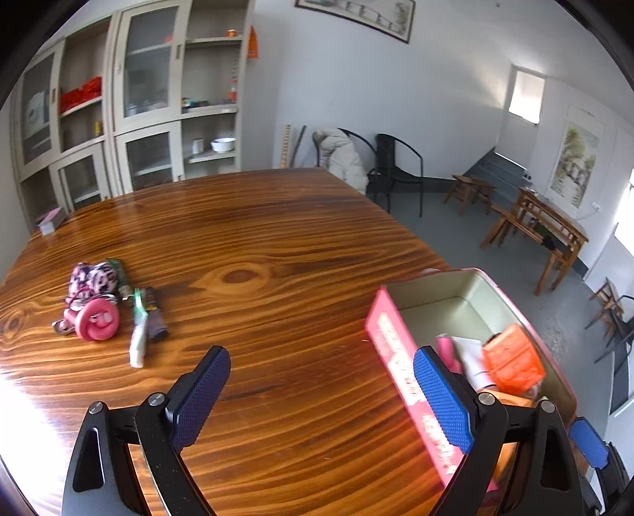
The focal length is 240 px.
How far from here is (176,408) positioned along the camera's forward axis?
2.42 inches

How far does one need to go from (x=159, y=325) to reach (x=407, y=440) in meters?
0.267

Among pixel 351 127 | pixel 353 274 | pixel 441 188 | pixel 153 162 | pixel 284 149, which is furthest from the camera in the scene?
pixel 441 188

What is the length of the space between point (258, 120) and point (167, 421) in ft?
6.531

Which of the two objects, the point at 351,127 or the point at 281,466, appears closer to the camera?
the point at 281,466

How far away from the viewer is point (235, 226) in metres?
0.394

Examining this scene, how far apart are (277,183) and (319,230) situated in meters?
0.231

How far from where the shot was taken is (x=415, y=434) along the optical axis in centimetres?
17.5

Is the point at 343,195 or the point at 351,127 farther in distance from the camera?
the point at 351,127

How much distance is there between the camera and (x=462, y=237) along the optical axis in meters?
2.130

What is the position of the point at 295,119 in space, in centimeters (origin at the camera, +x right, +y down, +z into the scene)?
(-20.9, -128.1, 166.7)

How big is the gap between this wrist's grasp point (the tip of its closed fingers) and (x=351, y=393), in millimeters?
106

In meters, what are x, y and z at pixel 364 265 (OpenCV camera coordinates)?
(0.063, -0.019, 0.353)

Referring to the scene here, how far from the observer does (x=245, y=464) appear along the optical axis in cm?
14.3

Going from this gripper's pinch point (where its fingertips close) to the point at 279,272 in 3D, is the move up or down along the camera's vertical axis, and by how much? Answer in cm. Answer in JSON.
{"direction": "up", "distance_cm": 4.3}

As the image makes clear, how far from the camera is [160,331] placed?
21.0cm

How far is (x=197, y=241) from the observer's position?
1.149 ft

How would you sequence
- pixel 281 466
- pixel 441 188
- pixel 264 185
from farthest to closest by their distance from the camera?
pixel 441 188 > pixel 264 185 > pixel 281 466

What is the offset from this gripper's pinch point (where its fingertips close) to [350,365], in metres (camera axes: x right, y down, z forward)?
(0.030, 0.050, 0.098)

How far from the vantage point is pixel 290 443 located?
16.4 centimetres

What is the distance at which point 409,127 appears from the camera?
2.161 m

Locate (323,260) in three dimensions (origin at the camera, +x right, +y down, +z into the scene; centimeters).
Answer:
(0.4, -2.6, 35.0)

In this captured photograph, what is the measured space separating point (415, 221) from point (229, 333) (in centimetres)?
229.6

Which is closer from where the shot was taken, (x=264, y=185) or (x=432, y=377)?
(x=432, y=377)

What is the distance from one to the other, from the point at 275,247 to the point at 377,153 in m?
2.183

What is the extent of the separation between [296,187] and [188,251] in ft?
1.057

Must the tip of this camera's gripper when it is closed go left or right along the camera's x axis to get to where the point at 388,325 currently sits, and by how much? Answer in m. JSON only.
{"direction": "right", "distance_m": 0.063}
